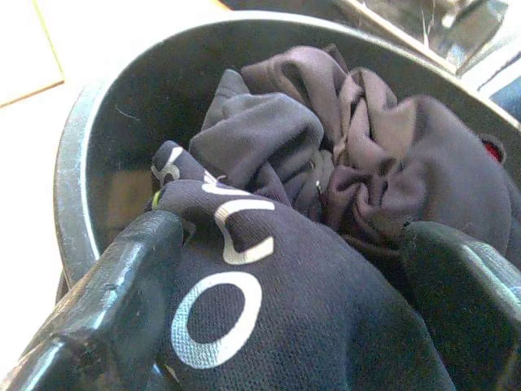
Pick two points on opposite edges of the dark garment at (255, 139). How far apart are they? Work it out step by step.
Physical size ≈ 7.9 cm
Endpoints: (206, 116), (329, 173)
Size in the image = √((329 - 206)² + (173 - 116)²) = 136 px
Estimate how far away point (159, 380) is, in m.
0.076
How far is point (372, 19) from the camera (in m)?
0.394
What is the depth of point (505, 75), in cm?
31.9
